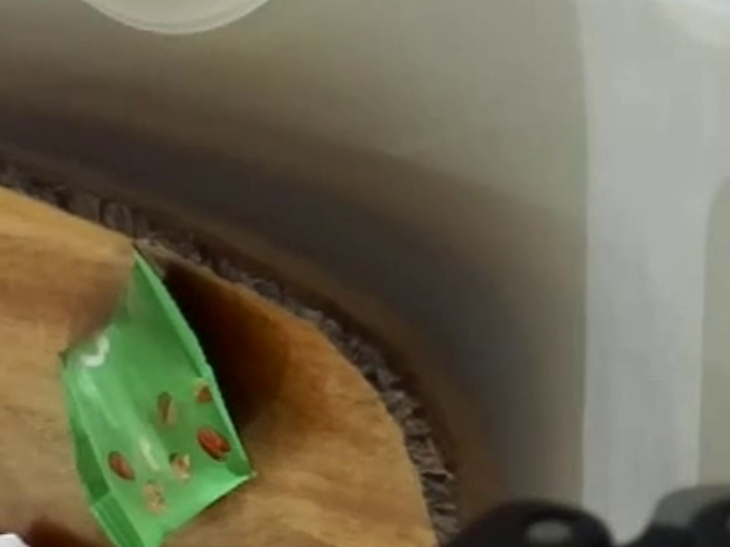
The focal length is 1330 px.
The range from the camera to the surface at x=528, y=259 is 0.40 metres.
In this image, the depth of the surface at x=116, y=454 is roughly 0.51 metres.
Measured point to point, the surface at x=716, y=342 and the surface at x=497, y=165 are 0.09 metres apart.
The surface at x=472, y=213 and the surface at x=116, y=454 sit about 0.18 metres from each other.
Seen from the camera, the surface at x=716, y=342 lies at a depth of 0.36 metres.
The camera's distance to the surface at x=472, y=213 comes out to 0.41 metres.
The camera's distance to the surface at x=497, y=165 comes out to 0.40 metres.
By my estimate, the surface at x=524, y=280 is 0.40 metres from the camera.
